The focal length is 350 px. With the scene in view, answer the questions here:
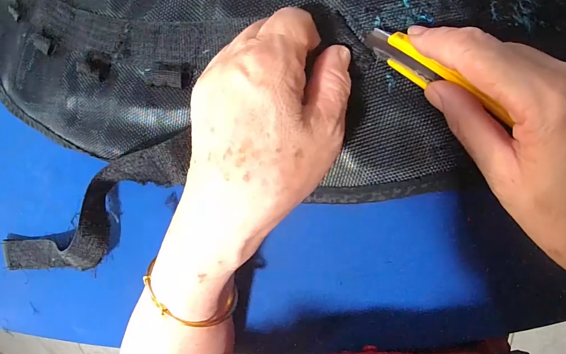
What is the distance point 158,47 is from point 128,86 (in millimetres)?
38

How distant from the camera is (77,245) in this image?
0.809 feet

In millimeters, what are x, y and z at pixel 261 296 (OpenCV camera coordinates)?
(-18, 96, 266)

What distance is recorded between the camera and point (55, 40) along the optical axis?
0.836 feet

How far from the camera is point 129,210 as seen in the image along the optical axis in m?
0.28

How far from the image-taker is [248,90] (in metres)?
0.15

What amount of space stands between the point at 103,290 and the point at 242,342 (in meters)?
0.16

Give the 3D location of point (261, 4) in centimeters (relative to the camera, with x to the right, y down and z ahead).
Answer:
(-1.5, -11.9, 21.6)

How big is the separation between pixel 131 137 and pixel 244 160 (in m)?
0.14

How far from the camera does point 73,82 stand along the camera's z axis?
255mm

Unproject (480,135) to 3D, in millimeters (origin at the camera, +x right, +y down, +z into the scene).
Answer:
(91, -22, 142)

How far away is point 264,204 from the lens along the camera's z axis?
157 millimetres

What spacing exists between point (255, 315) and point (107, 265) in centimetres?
15.6

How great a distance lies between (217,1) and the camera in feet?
0.73

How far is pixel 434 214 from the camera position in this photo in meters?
0.22

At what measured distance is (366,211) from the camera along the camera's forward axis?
0.23 meters
